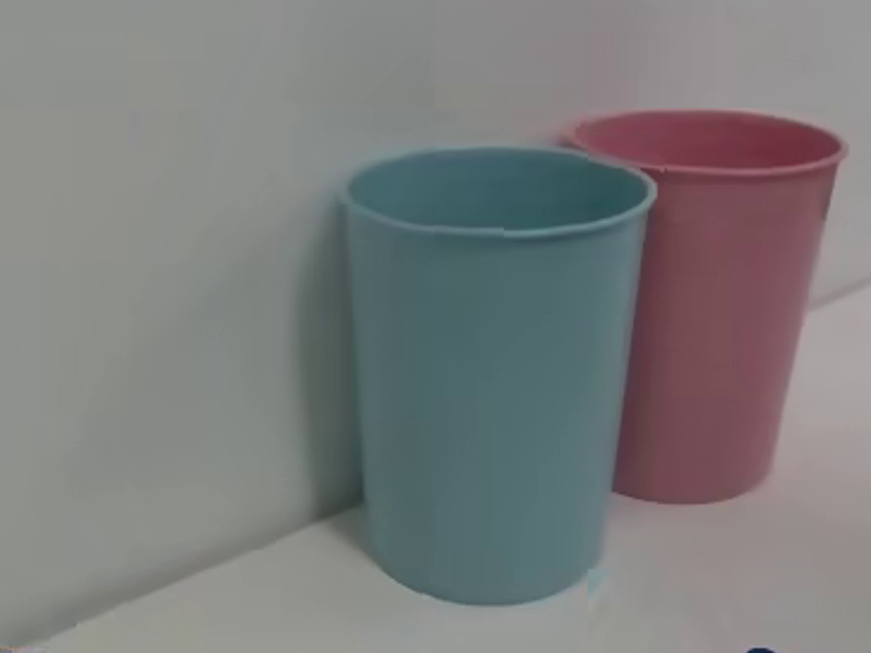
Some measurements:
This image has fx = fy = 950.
29 centimetres: is the light blue bin at (493, 332) wider than that?
Nope.

Longest visible extent of the light blue bin at (493, 332)?
Around 26.7 centimetres.

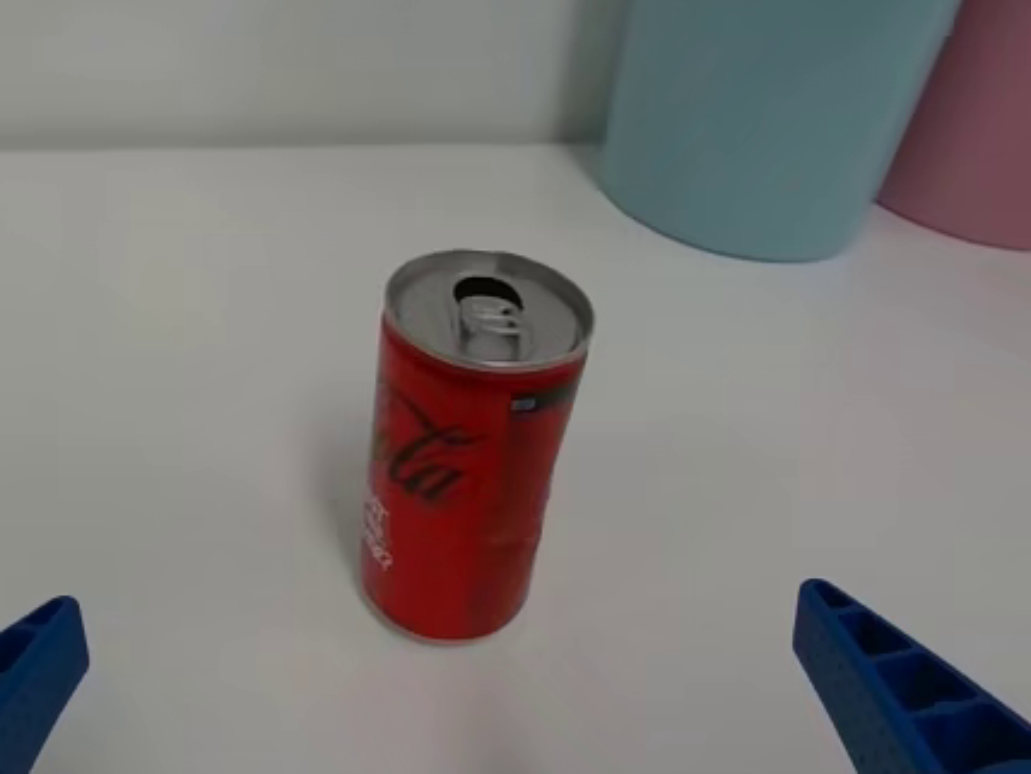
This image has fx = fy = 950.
9 centimetres: is the can wider than that?
Nope.

Longest visible extent of the can?
Around 10.7 centimetres.

